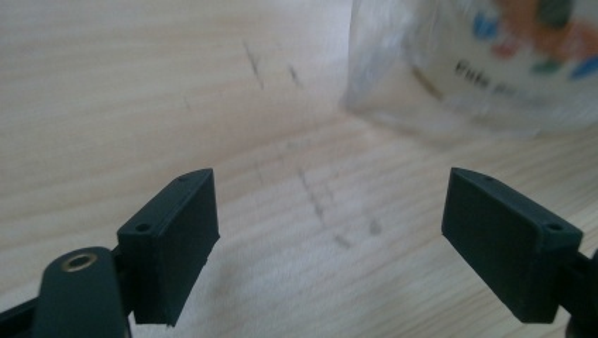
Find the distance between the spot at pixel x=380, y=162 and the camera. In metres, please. 0.156 m
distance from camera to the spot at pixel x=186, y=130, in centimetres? 15.9 cm
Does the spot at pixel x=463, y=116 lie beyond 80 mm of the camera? Yes
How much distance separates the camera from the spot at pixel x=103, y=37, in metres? 0.193 m
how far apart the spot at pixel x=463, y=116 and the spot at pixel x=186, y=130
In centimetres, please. 15.2 cm
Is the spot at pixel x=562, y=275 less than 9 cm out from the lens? Yes
